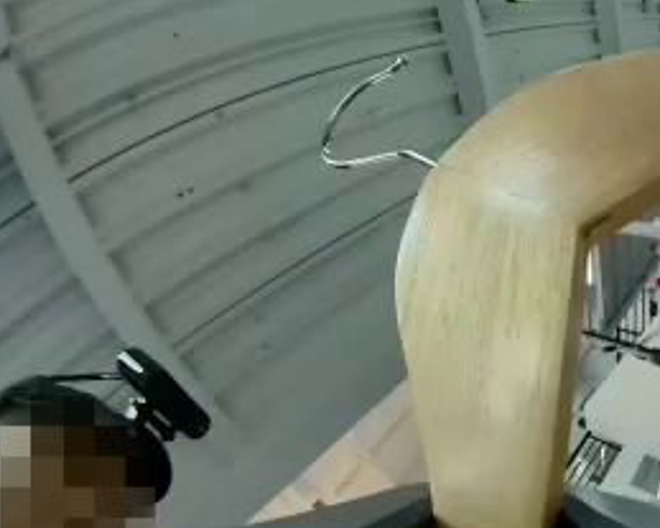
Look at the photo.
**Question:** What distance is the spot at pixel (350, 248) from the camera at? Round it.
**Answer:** approximately 2.0 m

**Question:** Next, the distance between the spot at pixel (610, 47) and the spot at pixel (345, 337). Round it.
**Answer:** approximately 3.3 m

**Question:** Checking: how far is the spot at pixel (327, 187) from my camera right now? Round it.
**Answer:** approximately 1.9 m

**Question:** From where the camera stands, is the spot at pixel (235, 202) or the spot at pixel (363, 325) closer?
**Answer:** the spot at pixel (235, 202)

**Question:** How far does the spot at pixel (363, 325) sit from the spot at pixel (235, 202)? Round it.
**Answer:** approximately 0.9 m

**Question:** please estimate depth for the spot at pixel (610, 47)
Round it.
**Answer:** approximately 2.6 m

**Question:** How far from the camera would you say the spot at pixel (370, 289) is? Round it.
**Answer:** approximately 2.1 m

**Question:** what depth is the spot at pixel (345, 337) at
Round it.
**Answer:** approximately 2.1 m

